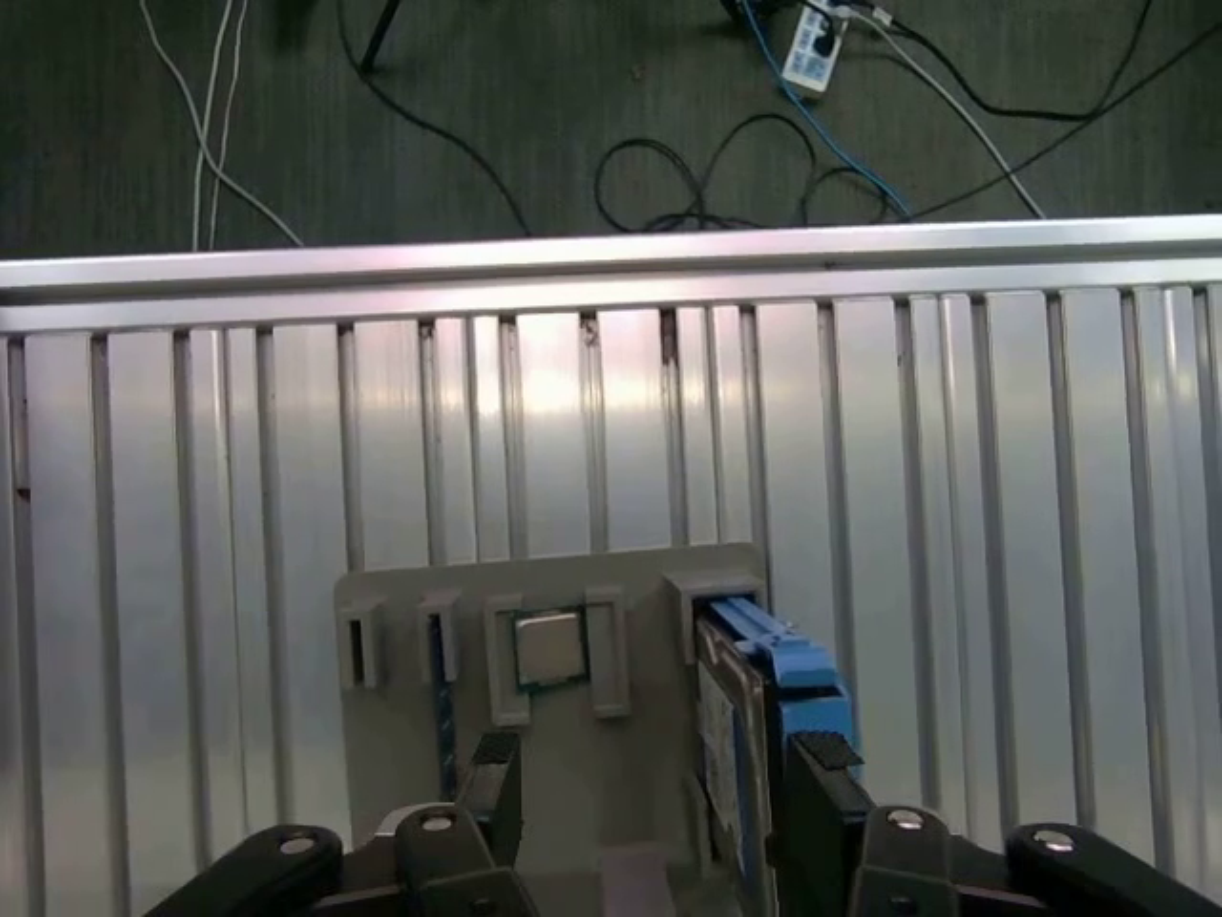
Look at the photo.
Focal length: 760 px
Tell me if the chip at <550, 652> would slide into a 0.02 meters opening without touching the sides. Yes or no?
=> no
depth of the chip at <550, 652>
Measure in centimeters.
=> 35.5 centimeters
